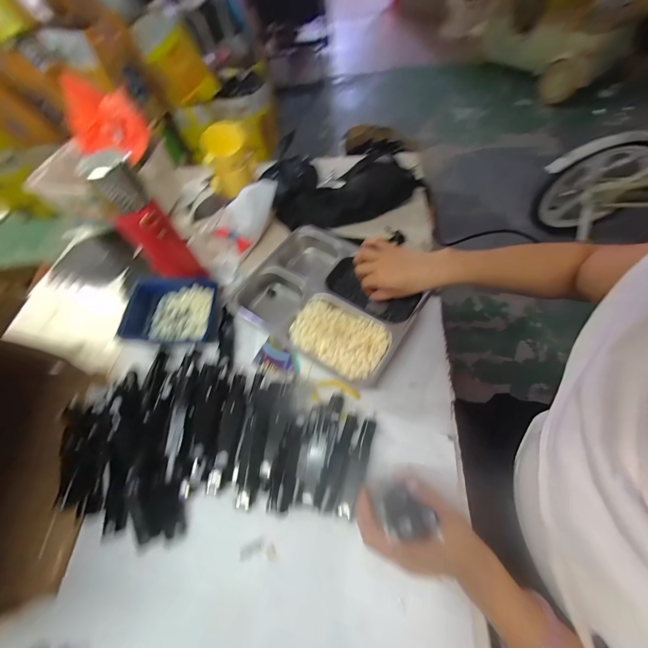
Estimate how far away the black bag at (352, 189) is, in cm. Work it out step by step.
Endpoints: (272, 206), (406, 149)
Real span ≈ 31.0 cm
Span in pixels = sqrt((406 - 272)^2 + (206 - 149)^2) = 146 px
Focal length ≈ 280 px
Distance from the camera = focal length * real span / span in pixels = 280 * 31.0 / 146 = 59.5 cm
